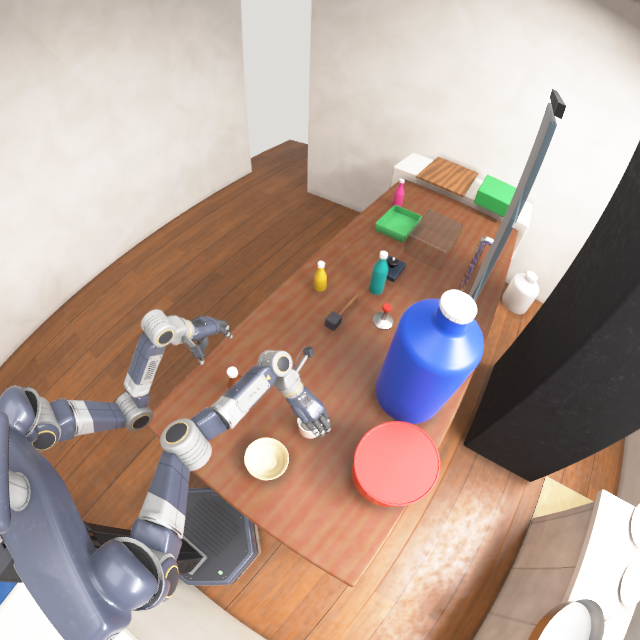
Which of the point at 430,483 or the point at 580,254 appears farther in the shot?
the point at 580,254

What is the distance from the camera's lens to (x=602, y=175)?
5.027 feet

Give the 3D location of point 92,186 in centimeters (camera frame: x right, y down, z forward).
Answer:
(-189.6, -111.3, 209.9)

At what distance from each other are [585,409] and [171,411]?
165.2 cm

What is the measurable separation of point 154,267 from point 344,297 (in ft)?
6.622

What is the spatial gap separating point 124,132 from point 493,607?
420.6cm

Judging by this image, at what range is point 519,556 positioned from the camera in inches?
50.45

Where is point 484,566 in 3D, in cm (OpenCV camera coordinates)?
(92.7, 139.0, 130.3)

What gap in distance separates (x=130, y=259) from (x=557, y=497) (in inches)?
155.07

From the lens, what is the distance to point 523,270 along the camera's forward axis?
247.9cm

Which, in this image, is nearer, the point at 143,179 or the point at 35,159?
the point at 35,159

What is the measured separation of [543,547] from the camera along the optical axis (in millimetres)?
1141

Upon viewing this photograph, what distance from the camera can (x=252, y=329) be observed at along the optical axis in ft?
4.281

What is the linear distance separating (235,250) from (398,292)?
178.2cm

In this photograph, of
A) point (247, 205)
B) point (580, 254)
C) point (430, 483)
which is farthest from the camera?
point (247, 205)

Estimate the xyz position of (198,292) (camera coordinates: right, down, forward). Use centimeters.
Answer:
(-96.2, -21.8, 245.6)

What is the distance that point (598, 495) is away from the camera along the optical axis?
3.177 feet

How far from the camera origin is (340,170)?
2.966m

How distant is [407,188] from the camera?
206.7 centimetres

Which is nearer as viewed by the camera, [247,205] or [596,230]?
[596,230]

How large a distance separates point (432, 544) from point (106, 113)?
370.9cm

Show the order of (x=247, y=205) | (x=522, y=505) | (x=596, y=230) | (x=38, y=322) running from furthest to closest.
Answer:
(x=247, y=205)
(x=38, y=322)
(x=522, y=505)
(x=596, y=230)

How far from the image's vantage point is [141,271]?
102.12 inches
